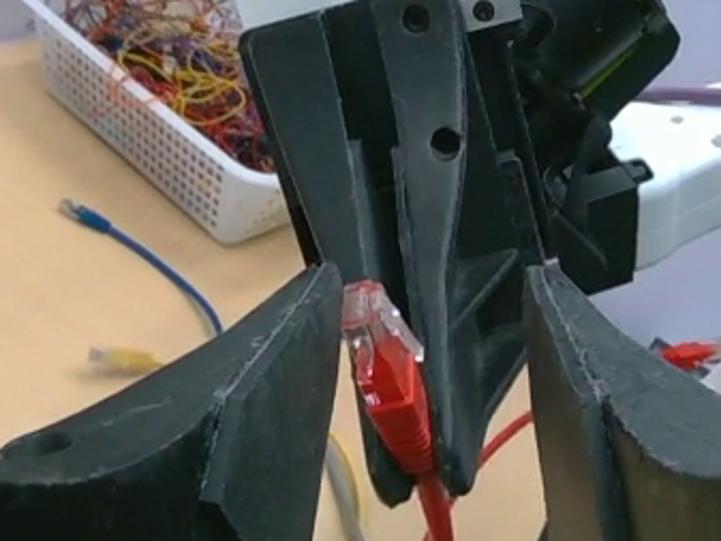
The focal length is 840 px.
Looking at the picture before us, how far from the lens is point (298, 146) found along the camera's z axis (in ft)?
0.694

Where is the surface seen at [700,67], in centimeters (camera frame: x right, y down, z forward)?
(32.3, -19.2, 75.1)

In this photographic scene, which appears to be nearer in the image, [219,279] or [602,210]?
[602,210]

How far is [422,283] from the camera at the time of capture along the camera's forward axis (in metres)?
0.188

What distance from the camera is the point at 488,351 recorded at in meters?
0.216

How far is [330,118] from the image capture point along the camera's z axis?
0.210 m

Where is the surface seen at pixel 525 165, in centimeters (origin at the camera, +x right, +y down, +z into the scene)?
(4.8, -3.1, 23.9)

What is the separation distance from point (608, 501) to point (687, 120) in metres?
0.330

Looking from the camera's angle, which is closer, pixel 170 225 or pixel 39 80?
pixel 170 225

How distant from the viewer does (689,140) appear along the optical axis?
1.141 ft

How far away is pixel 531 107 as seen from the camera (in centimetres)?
30.0

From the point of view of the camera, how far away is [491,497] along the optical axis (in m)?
0.648

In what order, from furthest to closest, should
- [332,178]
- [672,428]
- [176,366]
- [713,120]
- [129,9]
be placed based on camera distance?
[129,9]
[713,120]
[332,178]
[176,366]
[672,428]

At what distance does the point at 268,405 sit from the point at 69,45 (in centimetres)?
72.8

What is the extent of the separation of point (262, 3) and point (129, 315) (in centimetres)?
46.1

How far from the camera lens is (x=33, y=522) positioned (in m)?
0.050

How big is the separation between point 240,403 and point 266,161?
2.205ft

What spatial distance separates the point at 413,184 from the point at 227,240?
1.884 ft

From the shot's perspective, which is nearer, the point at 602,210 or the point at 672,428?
the point at 672,428

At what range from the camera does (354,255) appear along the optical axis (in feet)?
0.645

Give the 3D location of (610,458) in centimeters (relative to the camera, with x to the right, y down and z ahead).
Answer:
(2.1, 1.5, 6.9)

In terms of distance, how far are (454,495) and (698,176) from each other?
0.740ft

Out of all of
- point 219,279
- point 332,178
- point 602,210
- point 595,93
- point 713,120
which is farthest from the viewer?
point 219,279
